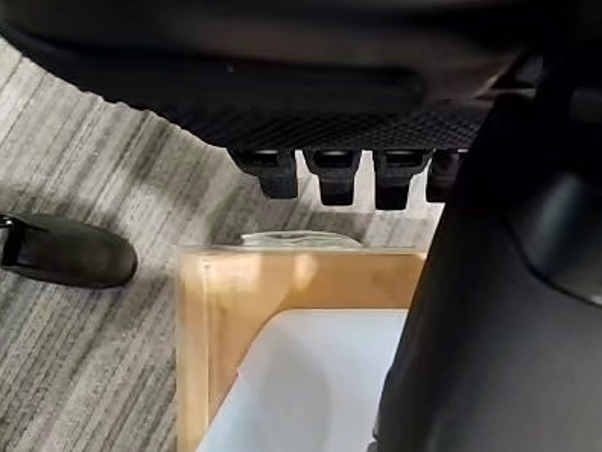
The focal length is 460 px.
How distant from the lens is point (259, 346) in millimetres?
353

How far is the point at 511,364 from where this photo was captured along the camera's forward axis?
56mm

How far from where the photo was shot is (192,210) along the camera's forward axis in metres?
0.576

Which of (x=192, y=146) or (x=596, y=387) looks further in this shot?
(x=192, y=146)

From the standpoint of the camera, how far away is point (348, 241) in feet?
2.099

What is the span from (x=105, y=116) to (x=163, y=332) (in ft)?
0.829

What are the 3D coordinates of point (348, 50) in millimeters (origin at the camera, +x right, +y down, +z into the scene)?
(5, -20, 53)

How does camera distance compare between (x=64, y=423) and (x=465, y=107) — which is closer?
(x=465, y=107)

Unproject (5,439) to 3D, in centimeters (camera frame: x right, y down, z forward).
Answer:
(-31.1, 22.8, 53.0)

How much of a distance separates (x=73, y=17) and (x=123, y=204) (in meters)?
0.529

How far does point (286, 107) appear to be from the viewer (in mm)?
68

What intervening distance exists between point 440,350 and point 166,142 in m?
0.543

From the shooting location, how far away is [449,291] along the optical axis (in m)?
0.060

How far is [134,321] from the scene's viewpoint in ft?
1.836

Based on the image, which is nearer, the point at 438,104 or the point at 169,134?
the point at 438,104

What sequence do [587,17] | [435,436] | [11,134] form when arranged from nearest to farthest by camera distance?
1. [587,17]
2. [435,436]
3. [11,134]

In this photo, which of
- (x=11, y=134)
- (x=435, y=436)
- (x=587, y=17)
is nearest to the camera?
(x=587, y=17)

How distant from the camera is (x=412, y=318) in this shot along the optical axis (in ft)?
0.226

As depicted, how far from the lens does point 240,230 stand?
593mm

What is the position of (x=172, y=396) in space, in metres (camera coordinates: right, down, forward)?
(-0.153, 0.207, 0.576)

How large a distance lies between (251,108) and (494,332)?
1.91 inches

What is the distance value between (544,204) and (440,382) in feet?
0.098

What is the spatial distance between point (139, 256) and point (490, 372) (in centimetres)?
54.5
